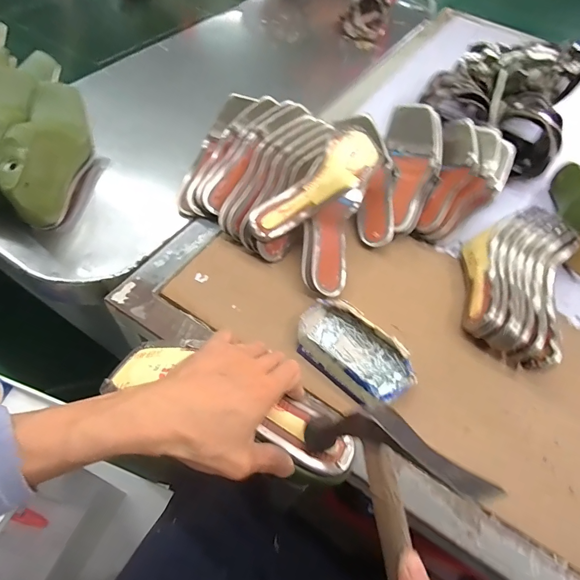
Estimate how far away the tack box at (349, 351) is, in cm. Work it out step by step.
Endpoints: (305, 311), (403, 393)
Actual size ≈ 14.3 cm
Apparent size = √((403 - 305)² + (393 - 311)²) = 128 px
Focal length ≈ 390 px
Depth = focal length · actual size / apparent size = 390 · 14.3 / 128 = 43.6 cm
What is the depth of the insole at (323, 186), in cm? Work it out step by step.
Endpoints: (250, 227), (374, 144)
Actual size ≈ 19.6 cm
Apparent size = √((374 - 250)² + (227 - 144)²) = 149 px
Depth = focal length · actual size / apparent size = 390 · 19.6 / 149 = 51.3 cm
